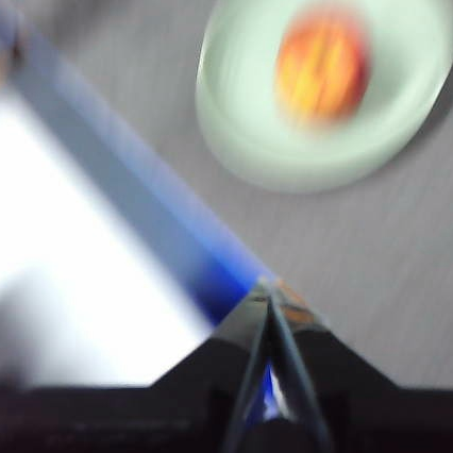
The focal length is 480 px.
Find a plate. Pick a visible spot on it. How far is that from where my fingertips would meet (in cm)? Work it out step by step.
Where the fingertips would meet: pixel (270, 294), depth ≈ 13.4 cm
Plate: pixel (242, 129), depth ≈ 40.1 cm
Ahead = object depth − fingertip depth = 40.1 − 13.4 = 26.7 cm
Right of the fingertips ≈ -2.3 cm
Down from the fingertips ≈ -8.7 cm
Distance = √(ahead² + right² + down²) = √(26.7² + (-2.3)² + (-8.7)²) = 28.2 cm
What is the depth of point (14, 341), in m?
0.380
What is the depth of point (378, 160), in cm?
36.5
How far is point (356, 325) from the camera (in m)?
0.327
